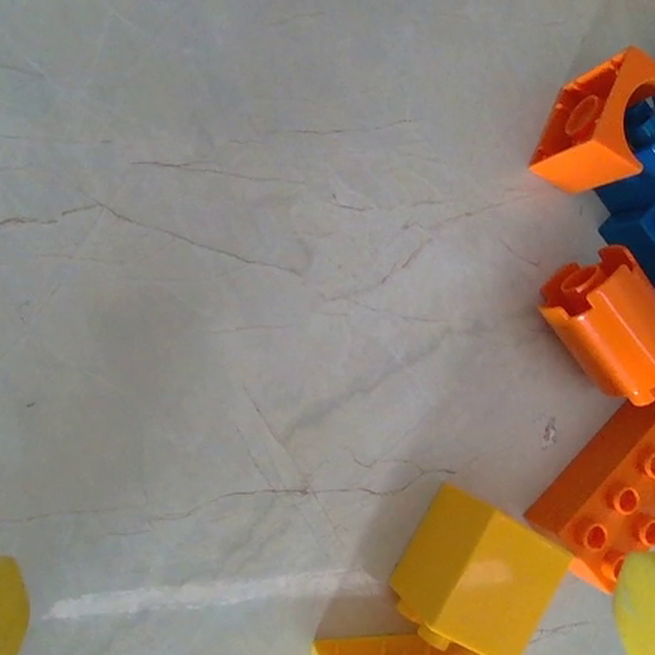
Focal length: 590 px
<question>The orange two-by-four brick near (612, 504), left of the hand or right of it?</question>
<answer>That's right.</answer>
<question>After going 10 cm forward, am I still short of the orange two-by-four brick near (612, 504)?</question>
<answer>Nope</answer>
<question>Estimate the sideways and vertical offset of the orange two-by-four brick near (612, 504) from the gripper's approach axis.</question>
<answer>You'd move 9.5 cm to the right and 5.1 cm down.</answer>
